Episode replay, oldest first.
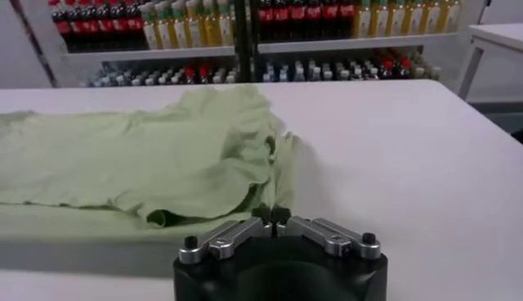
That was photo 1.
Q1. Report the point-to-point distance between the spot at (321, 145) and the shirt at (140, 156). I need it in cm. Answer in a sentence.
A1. Measured in 3D, the distance from the spot at (321, 145) to the shirt at (140, 156) is 25.5 centimetres.

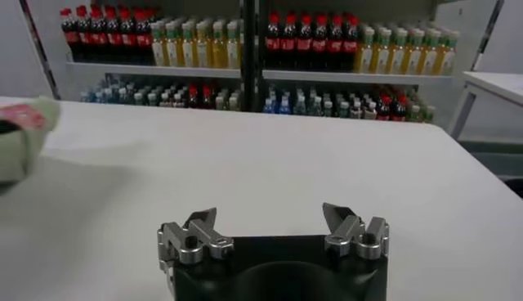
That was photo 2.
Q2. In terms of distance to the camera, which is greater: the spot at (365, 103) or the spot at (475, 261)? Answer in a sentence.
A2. Of the spot at (365, 103) and the spot at (475, 261), the one sitting further away is the spot at (365, 103).

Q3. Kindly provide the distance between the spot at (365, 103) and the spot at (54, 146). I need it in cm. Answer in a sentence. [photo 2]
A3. Between the spot at (365, 103) and the spot at (54, 146), the distance is 131.5 centimetres.

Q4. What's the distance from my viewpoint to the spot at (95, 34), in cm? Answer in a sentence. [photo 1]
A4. The estimated depth of the spot at (95, 34) from the camera is 127.4 centimetres.

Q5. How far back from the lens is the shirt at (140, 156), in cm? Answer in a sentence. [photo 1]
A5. Along the camera's viewing axis, the shirt at (140, 156) is 36.2 centimetres out.

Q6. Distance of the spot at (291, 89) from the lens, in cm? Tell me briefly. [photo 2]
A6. The depth of the spot at (291, 89) is 152.3 centimetres.

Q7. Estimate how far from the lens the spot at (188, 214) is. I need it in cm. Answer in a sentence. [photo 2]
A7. Measured from the camera, the spot at (188, 214) is 34.4 centimetres away.

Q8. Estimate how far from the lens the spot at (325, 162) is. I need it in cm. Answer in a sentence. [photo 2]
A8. The range from the camera to the spot at (325, 162) is 45.9 centimetres.

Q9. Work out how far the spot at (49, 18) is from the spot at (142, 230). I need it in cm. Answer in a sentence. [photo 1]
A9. The straight-line distance between the spot at (49, 18) and the spot at (142, 230) is 155.6 centimetres.

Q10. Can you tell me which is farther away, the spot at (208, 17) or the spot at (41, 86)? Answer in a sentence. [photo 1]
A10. Seen from the camera, of the spot at (208, 17) and the spot at (41, 86) the further one is the spot at (41, 86).

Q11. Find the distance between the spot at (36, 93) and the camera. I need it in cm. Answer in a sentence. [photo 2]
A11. From the lens, the spot at (36, 93) is about 201.6 centimetres away.

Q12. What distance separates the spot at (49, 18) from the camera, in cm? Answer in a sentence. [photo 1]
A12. Measured from the camera, the spot at (49, 18) is 127.6 centimetres away.

